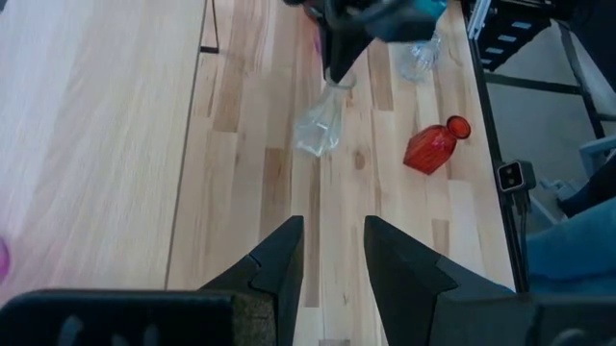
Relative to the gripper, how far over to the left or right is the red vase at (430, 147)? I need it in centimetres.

Roughly 17.3 cm to the right for the red vase at (430, 147).

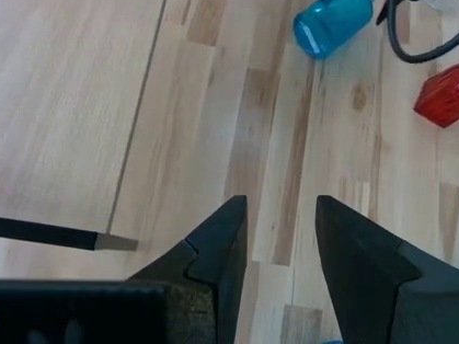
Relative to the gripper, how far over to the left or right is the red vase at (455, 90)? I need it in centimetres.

Roughly 23.0 cm to the right for the red vase at (455, 90).

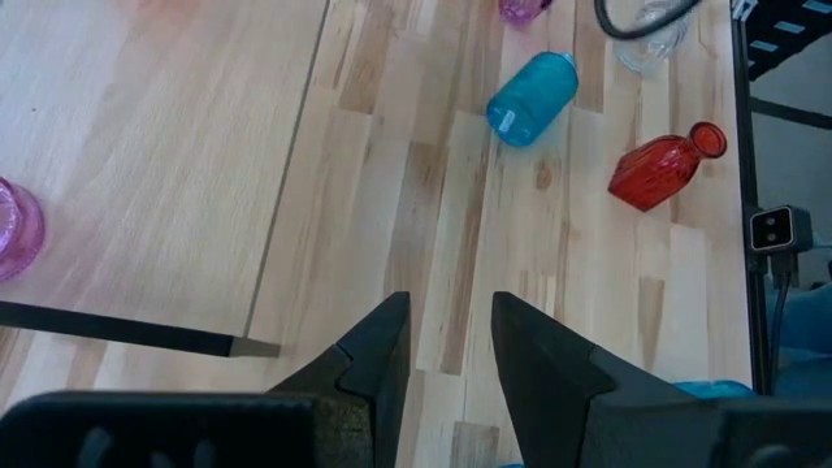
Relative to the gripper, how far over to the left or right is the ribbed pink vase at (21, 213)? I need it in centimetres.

Roughly 22.5 cm to the left for the ribbed pink vase at (21, 213).

